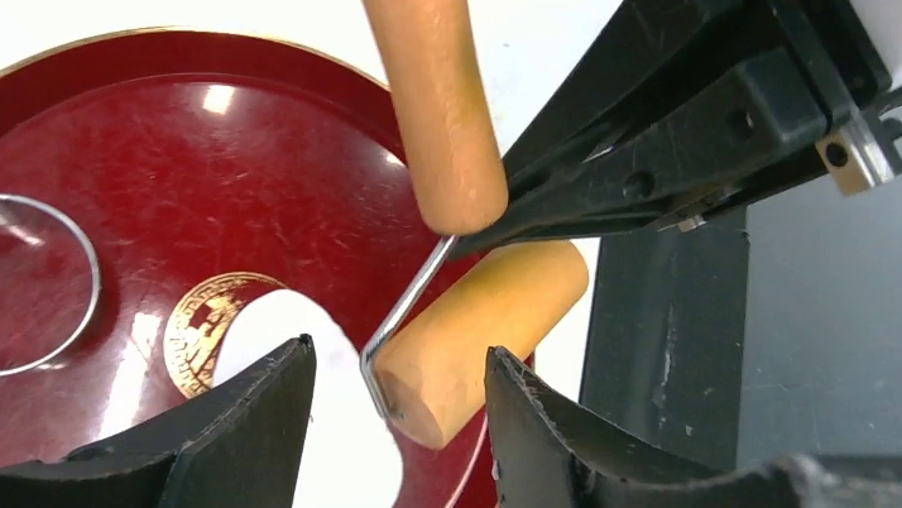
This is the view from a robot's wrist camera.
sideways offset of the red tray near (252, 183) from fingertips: 8.2 centimeters left.
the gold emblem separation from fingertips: 15.2 centimeters.
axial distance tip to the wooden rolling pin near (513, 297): 4.6 centimeters.
